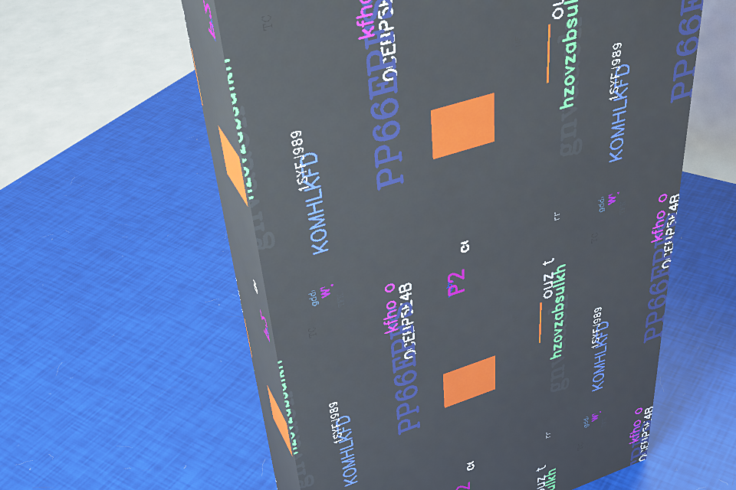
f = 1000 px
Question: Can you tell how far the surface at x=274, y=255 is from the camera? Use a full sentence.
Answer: From where the picture was taken, the surface at x=274, y=255 is about 13.9 in away.

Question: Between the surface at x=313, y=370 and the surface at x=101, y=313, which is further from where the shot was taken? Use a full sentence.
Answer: Between the surface at x=101, y=313 and the surface at x=313, y=370, the more distant from the lens is the surface at x=101, y=313.

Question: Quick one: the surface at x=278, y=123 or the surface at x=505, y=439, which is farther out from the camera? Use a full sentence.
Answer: Given the surface at x=505, y=439 and the surface at x=278, y=123, the farther one from the lens is the surface at x=505, y=439.

